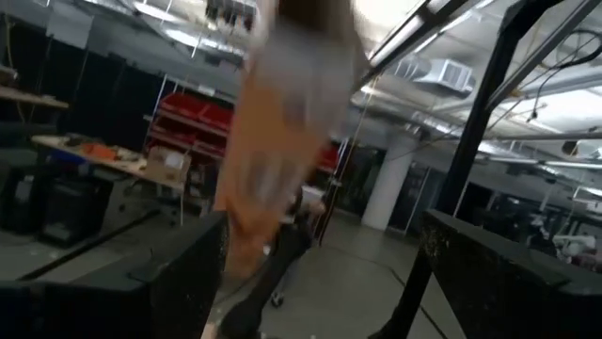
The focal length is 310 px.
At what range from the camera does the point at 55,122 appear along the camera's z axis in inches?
142.97

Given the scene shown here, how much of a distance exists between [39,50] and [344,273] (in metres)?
4.71

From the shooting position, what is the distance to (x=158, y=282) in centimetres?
6.2

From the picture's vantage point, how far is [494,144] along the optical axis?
186.13 inches

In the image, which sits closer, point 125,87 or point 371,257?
point 125,87

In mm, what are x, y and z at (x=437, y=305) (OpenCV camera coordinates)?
(1810, 1782, 4059)

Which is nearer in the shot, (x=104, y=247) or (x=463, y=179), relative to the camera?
(x=463, y=179)

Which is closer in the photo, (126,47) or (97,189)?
(97,189)

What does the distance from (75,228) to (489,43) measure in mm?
4267

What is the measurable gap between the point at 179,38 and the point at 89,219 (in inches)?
113.78

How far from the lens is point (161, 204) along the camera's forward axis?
4.08 m

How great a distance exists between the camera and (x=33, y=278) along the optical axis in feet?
7.01

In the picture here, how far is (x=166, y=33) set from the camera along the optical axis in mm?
4366

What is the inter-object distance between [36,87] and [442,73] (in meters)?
4.81

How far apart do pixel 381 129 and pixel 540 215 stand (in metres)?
2.58

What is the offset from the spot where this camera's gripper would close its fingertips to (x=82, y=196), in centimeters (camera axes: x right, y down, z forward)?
(-191.3, 18.5, 249.2)

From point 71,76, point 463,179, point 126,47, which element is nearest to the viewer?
point 463,179

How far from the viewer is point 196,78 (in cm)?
451.8

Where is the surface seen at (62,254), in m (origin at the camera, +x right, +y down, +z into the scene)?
(-1.985, 0.677, 2.487)

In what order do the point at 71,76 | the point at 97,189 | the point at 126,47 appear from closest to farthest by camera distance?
the point at 97,189 → the point at 71,76 → the point at 126,47

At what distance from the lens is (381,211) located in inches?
216.79

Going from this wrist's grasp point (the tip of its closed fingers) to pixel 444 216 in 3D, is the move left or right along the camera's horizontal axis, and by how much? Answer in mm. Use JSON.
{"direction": "right", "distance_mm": 36}

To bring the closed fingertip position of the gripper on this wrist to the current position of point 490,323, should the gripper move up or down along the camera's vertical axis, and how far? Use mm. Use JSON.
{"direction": "down", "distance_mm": 18}

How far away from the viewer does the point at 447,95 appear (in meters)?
3.88

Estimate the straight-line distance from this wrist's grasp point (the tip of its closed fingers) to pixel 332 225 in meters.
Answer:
5.62

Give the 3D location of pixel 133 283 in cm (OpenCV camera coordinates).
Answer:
(-3.2, 2.1, 5.7)

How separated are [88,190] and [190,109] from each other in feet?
5.34
